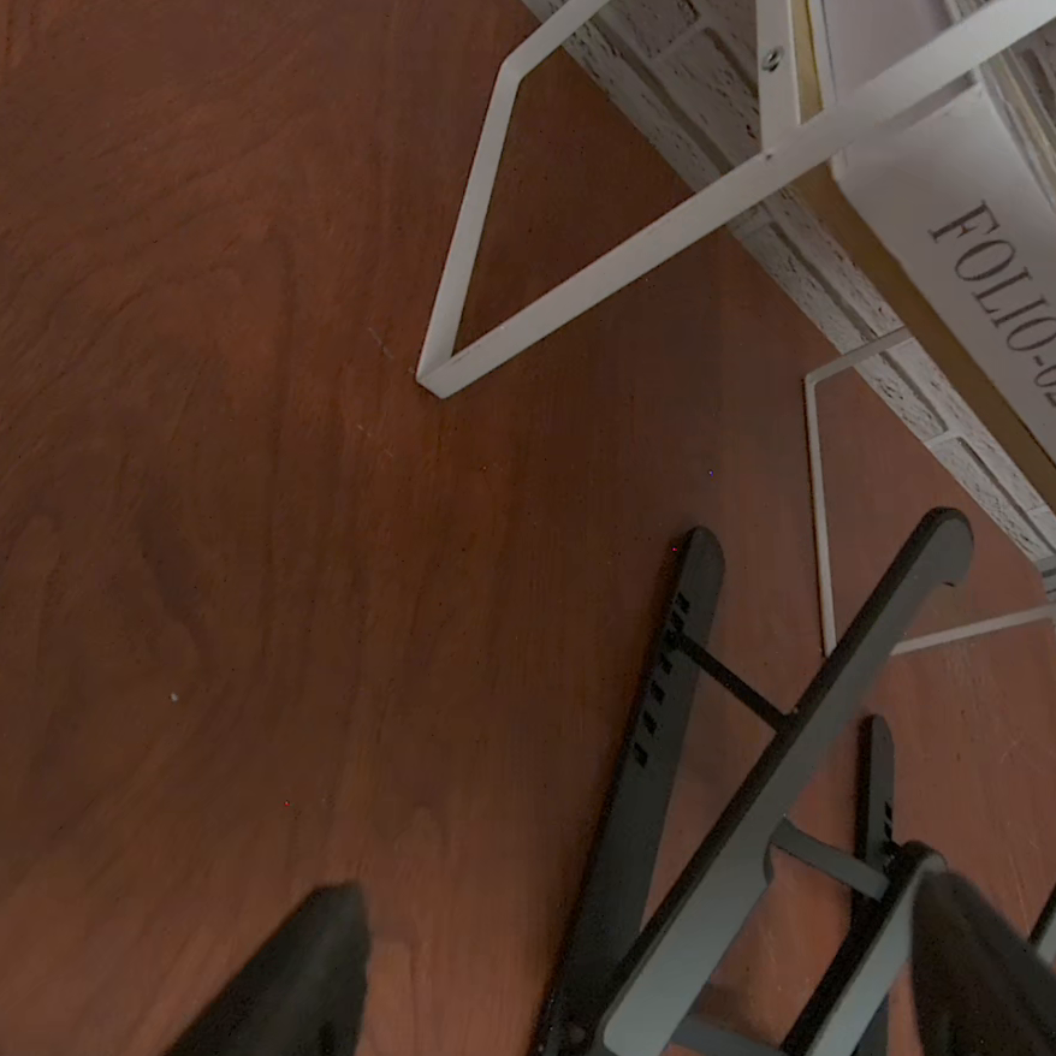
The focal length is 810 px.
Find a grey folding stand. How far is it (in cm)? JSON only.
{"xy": [634, 970], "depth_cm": 24.3}
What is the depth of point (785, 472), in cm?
50.3
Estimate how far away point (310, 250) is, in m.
0.287
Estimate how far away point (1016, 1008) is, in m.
0.072
